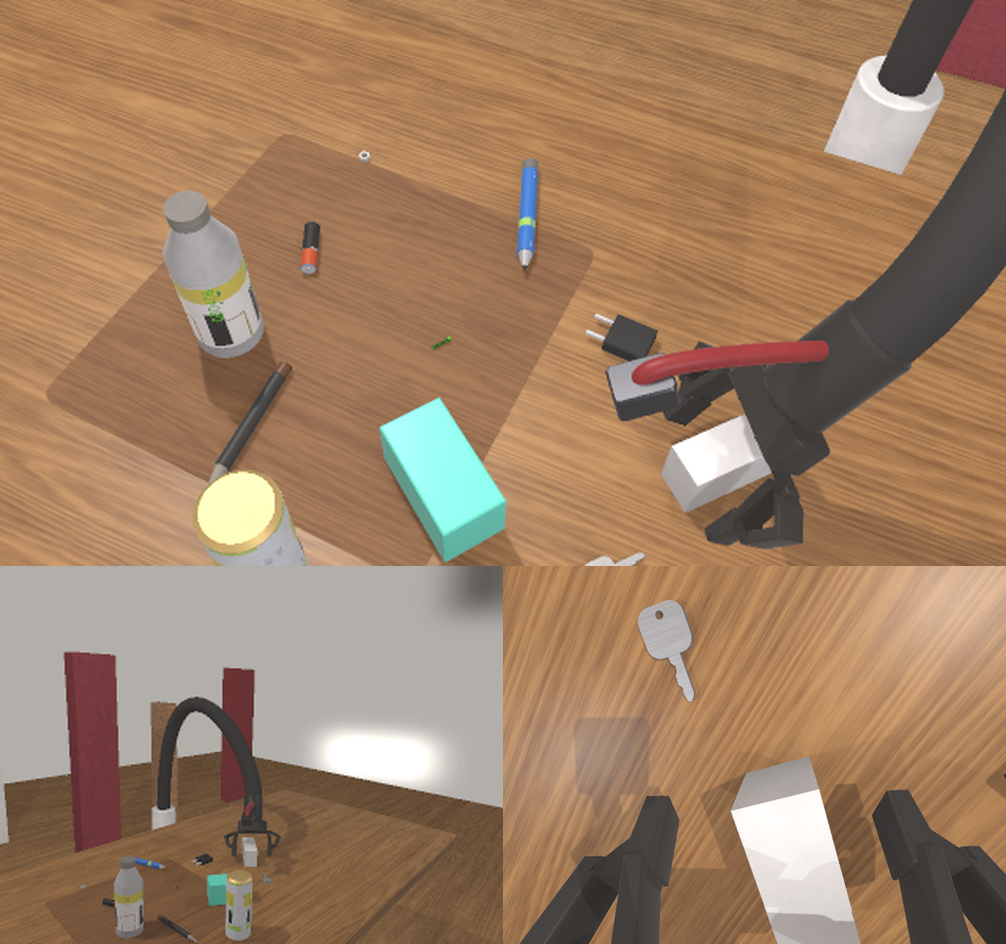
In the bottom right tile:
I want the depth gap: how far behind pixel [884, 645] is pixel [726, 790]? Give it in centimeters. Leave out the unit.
2.7

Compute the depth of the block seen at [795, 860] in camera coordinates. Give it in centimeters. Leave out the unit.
11.4

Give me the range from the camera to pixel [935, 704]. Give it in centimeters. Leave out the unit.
13.8

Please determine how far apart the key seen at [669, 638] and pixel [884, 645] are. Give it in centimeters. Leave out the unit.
10.3

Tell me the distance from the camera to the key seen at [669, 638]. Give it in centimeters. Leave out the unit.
14.0

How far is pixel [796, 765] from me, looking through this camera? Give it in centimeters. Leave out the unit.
14.1

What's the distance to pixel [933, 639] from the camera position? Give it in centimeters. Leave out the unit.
13.1

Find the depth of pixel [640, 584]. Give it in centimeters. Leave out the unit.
13.8

